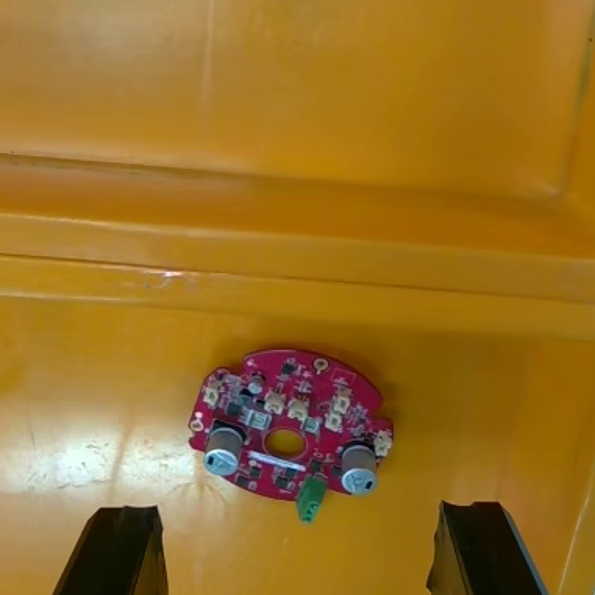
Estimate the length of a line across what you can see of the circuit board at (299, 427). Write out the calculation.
True span ≈ 9.0 cm
Edge pixels: (200, 395), (385, 456)
Span in pixels = √((385 - 200)² + (456 - 395)²) = 195 px
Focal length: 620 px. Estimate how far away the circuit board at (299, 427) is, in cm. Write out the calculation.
Depth = focal length × true span / span in pixels = 620 × 9.0 / 195 = 28.6 cm
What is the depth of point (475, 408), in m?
0.291
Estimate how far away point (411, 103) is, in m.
0.251
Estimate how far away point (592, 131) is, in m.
0.241
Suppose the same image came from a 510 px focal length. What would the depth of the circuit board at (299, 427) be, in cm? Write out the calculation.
Depth = focal length × true span / span in pixels = 510 × 9.0 / 195 = 23.5 cm
